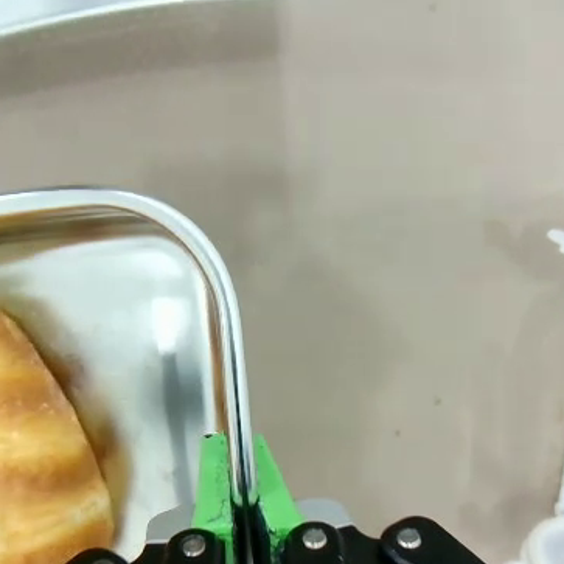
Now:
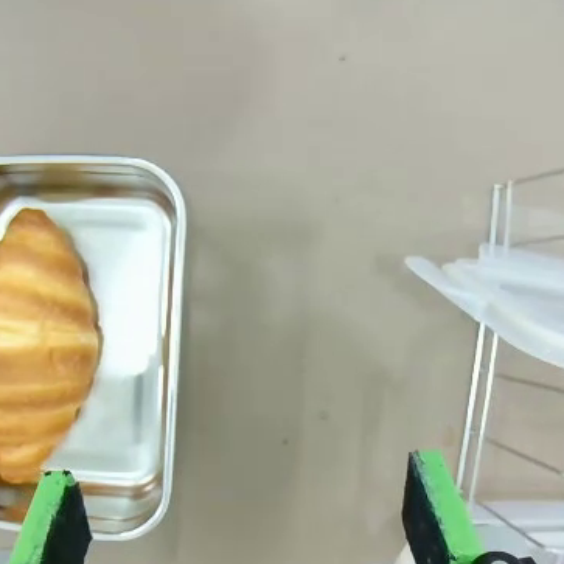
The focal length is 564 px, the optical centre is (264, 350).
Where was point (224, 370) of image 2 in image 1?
[330, 359]
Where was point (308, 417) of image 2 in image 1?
[421, 403]
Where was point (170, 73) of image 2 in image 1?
[242, 23]
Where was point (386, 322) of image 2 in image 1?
[497, 295]
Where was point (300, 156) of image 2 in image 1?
[398, 114]
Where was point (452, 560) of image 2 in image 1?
on the gripper
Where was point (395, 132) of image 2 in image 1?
[494, 87]
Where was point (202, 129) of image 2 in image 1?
[286, 86]
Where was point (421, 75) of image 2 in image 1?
[514, 24]
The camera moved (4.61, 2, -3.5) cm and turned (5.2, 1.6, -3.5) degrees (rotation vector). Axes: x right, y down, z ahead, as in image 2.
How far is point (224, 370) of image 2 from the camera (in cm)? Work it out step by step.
Same point in image 1: (330, 359)
Lens distortion: small
Corrected for the turn = (330, 359) rotated by (-5.2, -1.6, 3.5) degrees = (312, 414)
Disparity in x = 312 − 224 = 88 px
Pixels from centre = 312 − 264 = 48 px
Depth = (focal length × move right − pixels from centre × move ahead) / disparity = (564 × 4.61 − 48 × (-3.5)) / 88 = (2600.04 − (-168)) / 88 = 2768.04 / 88 = 31.5 cm
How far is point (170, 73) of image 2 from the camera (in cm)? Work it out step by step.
Same point in image 1: (242, 23)
Lens distortion: too large to triangulate
Depth ≈ 30.3 cm
